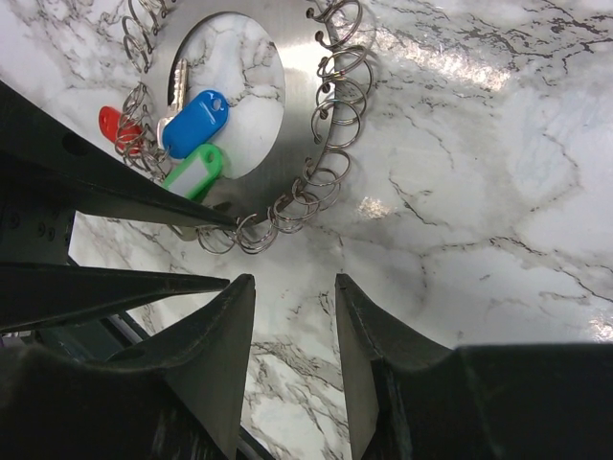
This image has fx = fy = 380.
How much further away from here is the keys @ (194, 123) than the spot at pixel (252, 309)? Measure in cm. Leave out the unit.
7.2
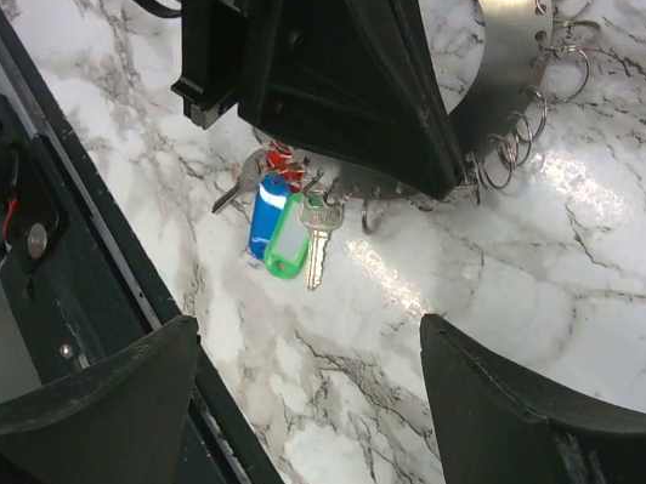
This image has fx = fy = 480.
How much further away from here is the keys @ (317, 229) than the spot at pixel (591, 24)? Measure in cm. Leave out the unit.
6.2
